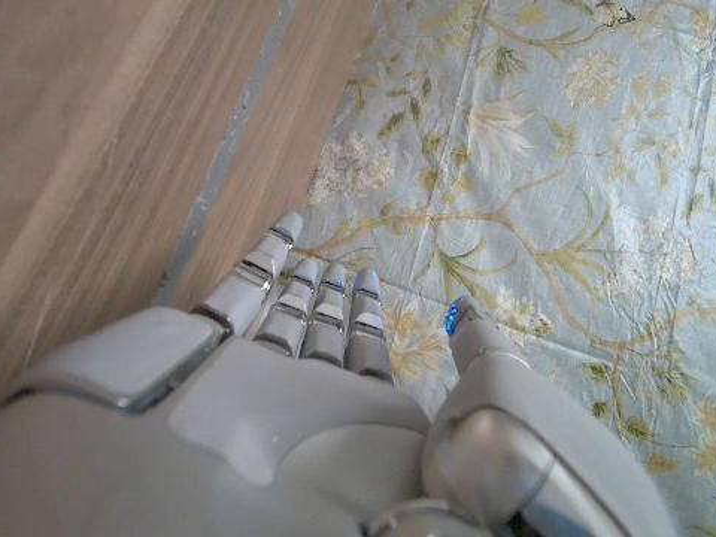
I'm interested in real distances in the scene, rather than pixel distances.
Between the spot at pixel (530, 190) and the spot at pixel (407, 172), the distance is 17.0 cm.
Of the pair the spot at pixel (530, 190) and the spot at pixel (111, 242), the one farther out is the spot at pixel (530, 190).
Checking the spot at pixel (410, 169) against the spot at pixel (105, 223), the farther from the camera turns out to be the spot at pixel (410, 169).
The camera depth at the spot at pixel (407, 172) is 47.8 cm.
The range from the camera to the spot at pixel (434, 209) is 46.8 cm.
